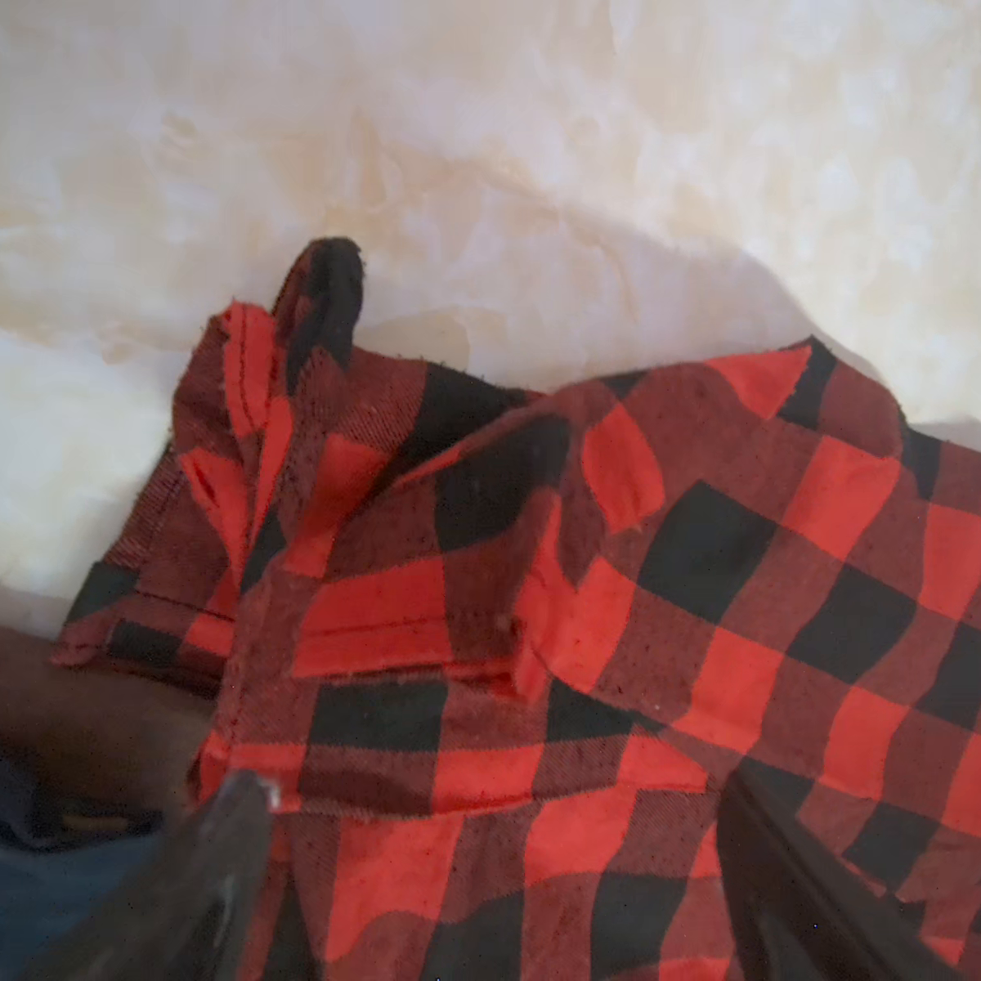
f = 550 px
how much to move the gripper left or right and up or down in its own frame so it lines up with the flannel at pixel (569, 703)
1.1in right / 2.0in down

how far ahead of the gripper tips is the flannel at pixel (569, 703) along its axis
2.7in

